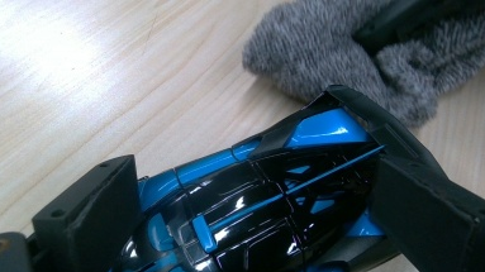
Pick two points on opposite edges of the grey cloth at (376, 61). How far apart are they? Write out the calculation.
True span ≈ 12.5 cm
Opposite edges: (243, 54), (478, 68)
Span in the image = √((478 - 243)² + (68 - 54)²) = 235 px
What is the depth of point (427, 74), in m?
0.14
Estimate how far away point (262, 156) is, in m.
0.10
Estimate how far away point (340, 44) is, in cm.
13.8
